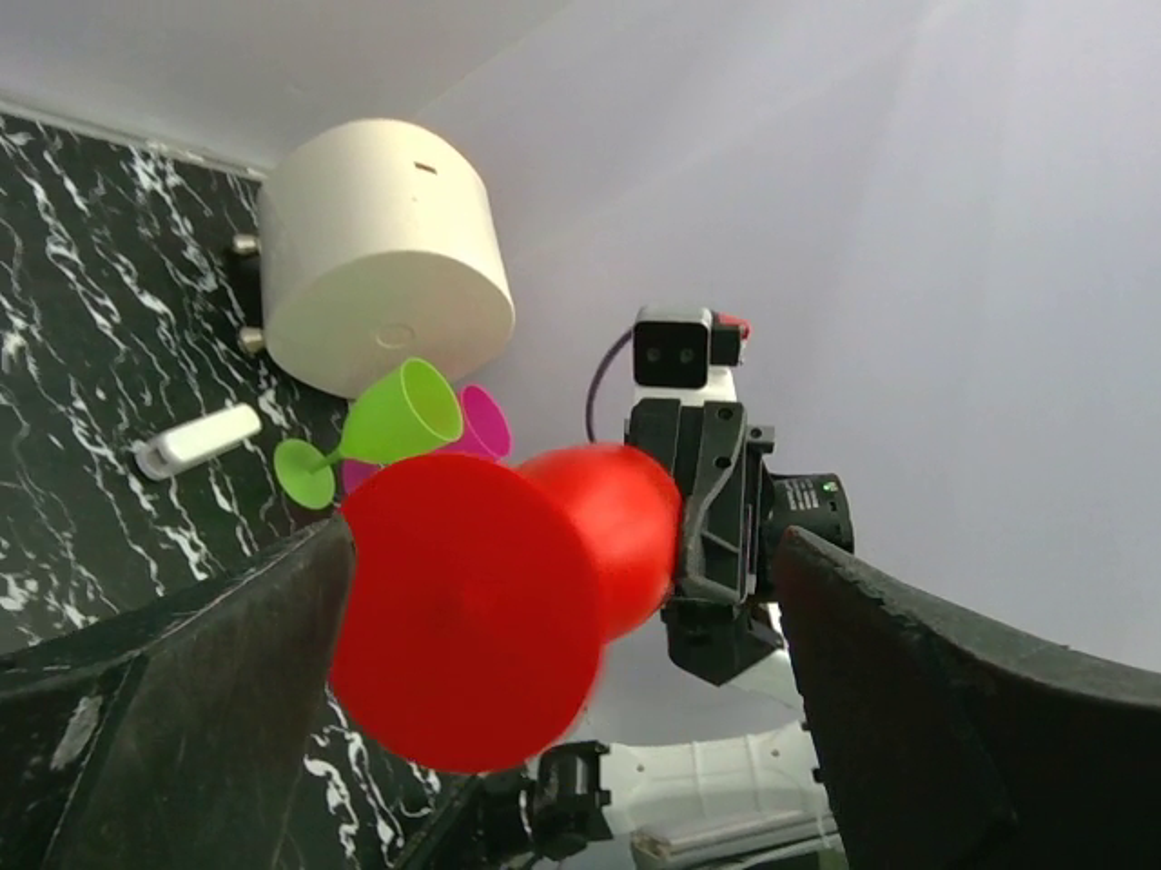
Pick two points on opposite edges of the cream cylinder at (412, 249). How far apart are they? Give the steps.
True size ≈ 22.4 cm
Endpoints: (262, 275), (495, 235)
Size in pixels = √((495 - 262)² + (275 - 235)²) = 236 px
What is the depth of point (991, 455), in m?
0.724
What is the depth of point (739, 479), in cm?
35.2
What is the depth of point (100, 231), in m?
0.606
